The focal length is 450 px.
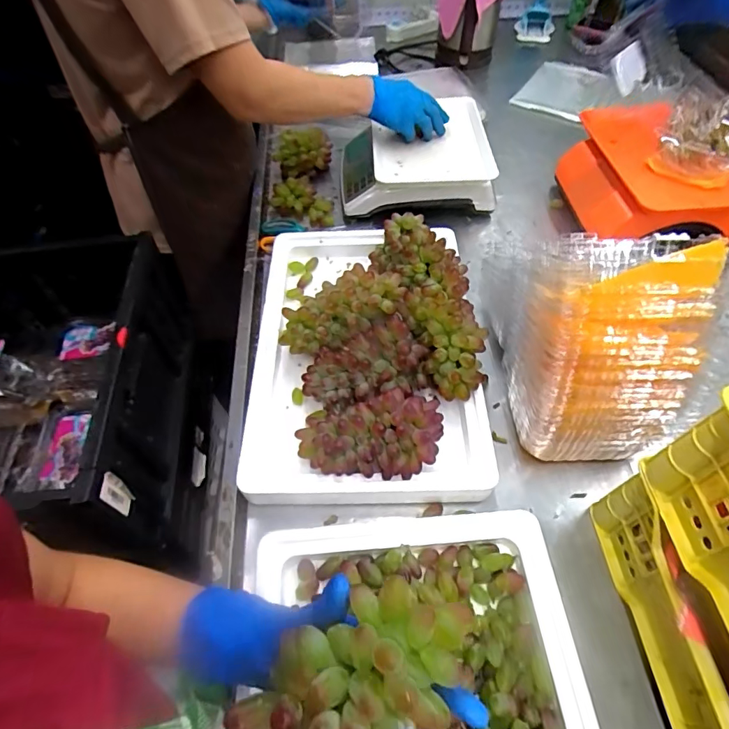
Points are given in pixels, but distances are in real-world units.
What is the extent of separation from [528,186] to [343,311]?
0.570m

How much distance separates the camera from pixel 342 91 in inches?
28.10

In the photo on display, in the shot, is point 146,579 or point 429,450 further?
point 429,450

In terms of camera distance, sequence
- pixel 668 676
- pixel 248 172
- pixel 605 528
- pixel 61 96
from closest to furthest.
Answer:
pixel 668 676 < pixel 605 528 < pixel 248 172 < pixel 61 96

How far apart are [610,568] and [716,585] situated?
0.152m

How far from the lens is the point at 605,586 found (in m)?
0.501

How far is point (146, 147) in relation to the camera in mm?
689

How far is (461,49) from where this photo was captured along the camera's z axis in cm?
108.9

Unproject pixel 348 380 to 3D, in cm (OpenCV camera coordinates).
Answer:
(-2.0, 1.9, 55.1)

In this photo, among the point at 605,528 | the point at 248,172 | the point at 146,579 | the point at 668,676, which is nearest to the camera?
the point at 146,579

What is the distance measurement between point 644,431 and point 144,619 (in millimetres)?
508

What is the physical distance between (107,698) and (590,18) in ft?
5.492

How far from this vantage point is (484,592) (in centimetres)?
46.3

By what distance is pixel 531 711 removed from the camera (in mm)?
392

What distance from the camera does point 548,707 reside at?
15.44 inches

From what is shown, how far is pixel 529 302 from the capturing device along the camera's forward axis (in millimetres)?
508

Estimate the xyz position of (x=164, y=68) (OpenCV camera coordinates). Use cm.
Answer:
(-26.9, -39.9, 60.4)

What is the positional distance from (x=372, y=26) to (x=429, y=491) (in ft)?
4.374

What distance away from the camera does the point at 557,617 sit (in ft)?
1.443

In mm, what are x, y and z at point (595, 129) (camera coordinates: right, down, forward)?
(406, -412, 787)

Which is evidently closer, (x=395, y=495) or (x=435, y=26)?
(x=395, y=495)

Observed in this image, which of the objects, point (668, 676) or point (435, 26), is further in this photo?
point (435, 26)

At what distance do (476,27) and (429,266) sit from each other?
0.745 m
